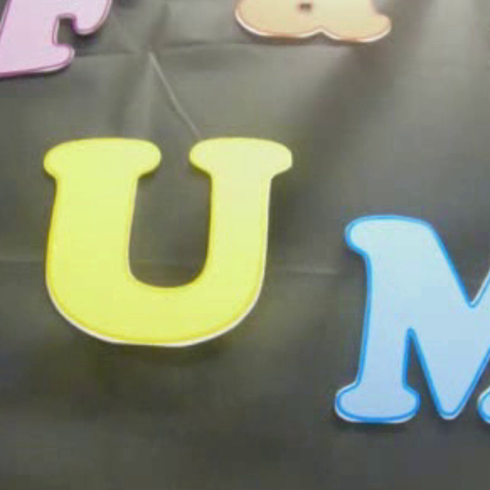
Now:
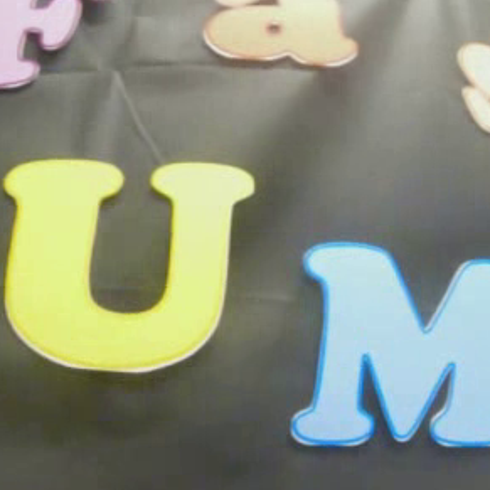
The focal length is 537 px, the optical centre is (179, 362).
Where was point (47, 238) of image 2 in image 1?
[87, 214]
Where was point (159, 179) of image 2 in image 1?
[196, 155]
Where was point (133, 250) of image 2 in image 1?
[173, 224]
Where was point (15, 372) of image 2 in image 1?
[57, 349]
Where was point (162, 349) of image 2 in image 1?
[203, 323]
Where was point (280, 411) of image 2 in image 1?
[324, 387]
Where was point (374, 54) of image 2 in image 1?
[408, 31]
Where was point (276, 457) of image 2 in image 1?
[320, 434]
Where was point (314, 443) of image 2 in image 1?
[358, 420]
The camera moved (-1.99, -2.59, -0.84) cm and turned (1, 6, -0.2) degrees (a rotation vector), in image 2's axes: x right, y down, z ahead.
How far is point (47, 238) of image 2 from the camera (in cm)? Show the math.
In image 1: (87, 214)
Lens distortion: too large to triangulate
Estimated depth ≈ 75.7 cm
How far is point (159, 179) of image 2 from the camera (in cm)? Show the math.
In image 1: (196, 155)
Lens distortion: too large to triangulate
Estimated depth ≈ 76.7 cm
